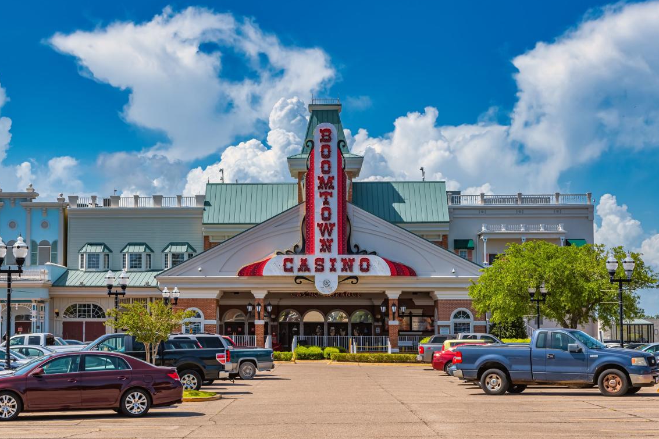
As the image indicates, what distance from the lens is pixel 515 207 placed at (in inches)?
2366

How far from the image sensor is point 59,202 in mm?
61087

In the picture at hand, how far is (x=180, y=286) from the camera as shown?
5108 cm

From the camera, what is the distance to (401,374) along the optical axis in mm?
37143

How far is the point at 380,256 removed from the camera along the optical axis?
5141cm

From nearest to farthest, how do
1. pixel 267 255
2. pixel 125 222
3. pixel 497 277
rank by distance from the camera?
pixel 497 277 → pixel 267 255 → pixel 125 222

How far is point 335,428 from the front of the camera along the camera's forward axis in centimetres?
1628

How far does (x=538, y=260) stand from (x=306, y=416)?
2526 cm

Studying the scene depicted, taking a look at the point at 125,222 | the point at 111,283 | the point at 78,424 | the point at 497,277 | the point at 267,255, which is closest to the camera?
the point at 78,424

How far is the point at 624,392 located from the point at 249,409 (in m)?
10.3

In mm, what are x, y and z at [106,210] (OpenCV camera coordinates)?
(-16009, -666, 60349)

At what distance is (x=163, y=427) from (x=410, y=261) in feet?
117

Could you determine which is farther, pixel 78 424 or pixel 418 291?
pixel 418 291

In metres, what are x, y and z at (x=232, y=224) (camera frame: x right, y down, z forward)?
(-6.95, 0.33, 60.29)

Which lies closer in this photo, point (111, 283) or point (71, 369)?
point (71, 369)

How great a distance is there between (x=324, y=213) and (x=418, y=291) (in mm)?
7935

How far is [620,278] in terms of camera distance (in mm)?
31252

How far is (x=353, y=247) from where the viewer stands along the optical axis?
51344 millimetres

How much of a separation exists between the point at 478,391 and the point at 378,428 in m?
11.0

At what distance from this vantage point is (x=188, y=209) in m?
60.7

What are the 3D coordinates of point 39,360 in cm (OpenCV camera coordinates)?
(-647, 315, 1874)

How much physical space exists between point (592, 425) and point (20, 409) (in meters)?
11.9

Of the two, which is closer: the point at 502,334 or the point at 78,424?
the point at 78,424
